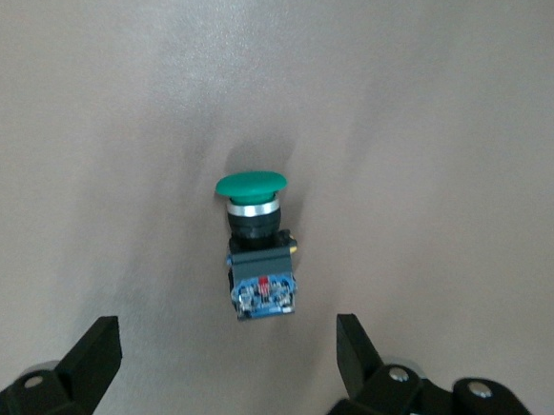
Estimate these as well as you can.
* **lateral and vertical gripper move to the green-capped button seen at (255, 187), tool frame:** 13 mm right and 57 mm up
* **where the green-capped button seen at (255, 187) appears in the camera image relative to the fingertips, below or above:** above
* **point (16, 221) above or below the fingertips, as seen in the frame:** above
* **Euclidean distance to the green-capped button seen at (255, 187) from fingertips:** 68 mm
